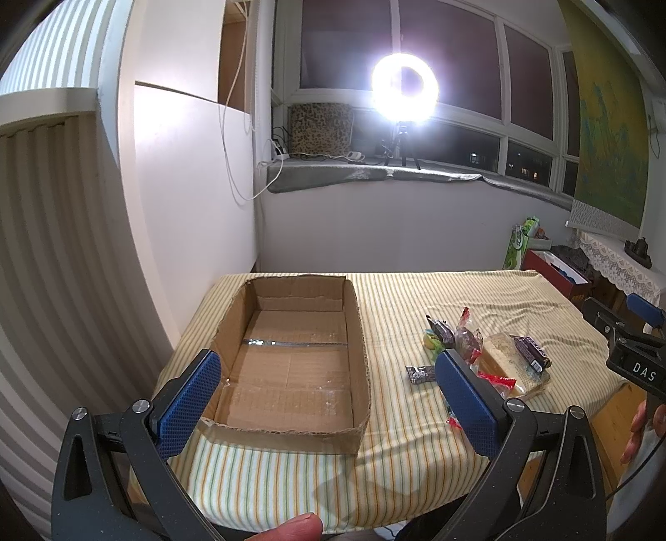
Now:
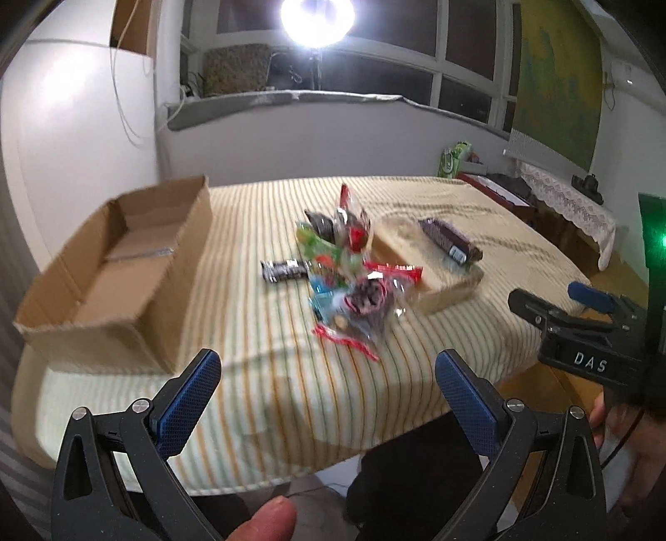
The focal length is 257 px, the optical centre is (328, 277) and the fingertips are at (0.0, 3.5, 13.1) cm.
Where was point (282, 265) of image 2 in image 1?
[422, 371]
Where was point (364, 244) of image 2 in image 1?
[477, 356]
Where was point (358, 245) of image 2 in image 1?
[474, 358]
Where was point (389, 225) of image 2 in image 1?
[492, 339]
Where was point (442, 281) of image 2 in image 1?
[525, 387]
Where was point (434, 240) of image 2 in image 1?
[522, 353]
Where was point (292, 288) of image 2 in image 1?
[429, 388]
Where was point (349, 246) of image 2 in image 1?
[469, 359]
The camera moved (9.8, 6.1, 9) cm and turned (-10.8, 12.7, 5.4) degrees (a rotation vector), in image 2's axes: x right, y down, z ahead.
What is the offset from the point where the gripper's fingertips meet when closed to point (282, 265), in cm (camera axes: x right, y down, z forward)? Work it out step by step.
In image 1: (422, 371)
Lens distortion: too large to triangulate
Depth by eye: about 23.4 cm
Right of the camera = (x - centre x) * depth / focal length = (282 - 328) * 23.4 / 257 = -4.2 cm
Down from the camera = (y - centre y) * depth / focal length = (265 - 277) * 23.4 / 257 = -1.1 cm
Offset = (right, down, depth) - fingertips = (-4.2, -1.1, 23.4) - (0.0, 3.5, 13.1) = (-4.2, -4.6, 10.3) cm
Would the fingertips close on that exact spot? no
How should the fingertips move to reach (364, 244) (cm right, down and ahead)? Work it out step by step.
In image 1: (477, 356)
Lens distortion: too large to triangulate
Depth by eye: about 23.5 cm
Right of the camera = (x - centre x) * depth / focal length = (364 - 328) * 23.5 / 257 = 3.3 cm
Down from the camera = (y - centre y) * depth / focal length = (244 - 277) * 23.5 / 257 = -3.0 cm
Offset = (right, down, depth) - fingertips = (3.3, -3.0, 23.5) - (0.0, 3.5, 13.1) = (3.3, -6.5, 10.4) cm
Would the fingertips close on that exact spot? no
